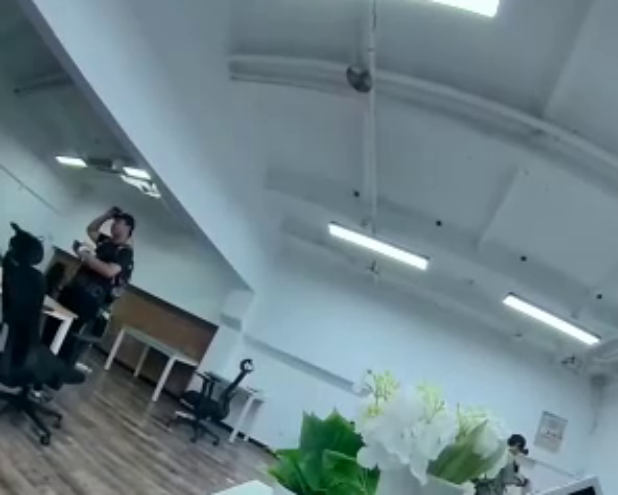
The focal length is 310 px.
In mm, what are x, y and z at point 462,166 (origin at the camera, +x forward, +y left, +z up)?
(2884, -1405, 844)

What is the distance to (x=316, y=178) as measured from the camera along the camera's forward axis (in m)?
4.293

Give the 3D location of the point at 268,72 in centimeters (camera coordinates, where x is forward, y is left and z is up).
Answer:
(318.0, 42.9, 172.4)

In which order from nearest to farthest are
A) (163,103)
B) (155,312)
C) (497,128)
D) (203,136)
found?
(497,128) → (163,103) → (203,136) → (155,312)

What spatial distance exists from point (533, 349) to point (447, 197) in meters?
2.479

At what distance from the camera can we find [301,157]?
13.443 ft

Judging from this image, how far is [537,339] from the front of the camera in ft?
11.295

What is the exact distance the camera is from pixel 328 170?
4031 mm

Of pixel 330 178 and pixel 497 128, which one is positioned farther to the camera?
pixel 330 178

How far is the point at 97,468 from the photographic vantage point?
62.11 inches

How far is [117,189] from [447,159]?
5699 mm

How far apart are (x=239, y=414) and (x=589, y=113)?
4870mm

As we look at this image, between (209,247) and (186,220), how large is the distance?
21.93 inches

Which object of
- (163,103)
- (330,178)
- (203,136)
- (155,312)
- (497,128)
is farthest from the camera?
(155,312)

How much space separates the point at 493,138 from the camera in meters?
2.308

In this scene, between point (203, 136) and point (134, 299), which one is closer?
point (203, 136)

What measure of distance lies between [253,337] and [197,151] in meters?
2.545

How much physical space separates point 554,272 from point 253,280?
411.8cm

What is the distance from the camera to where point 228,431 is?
378.1cm

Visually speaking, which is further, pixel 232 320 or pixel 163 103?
pixel 232 320

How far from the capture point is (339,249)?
470.0 centimetres

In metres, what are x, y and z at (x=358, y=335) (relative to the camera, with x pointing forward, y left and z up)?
(4.165, -0.655, -1.178)

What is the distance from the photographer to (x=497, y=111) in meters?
2.180
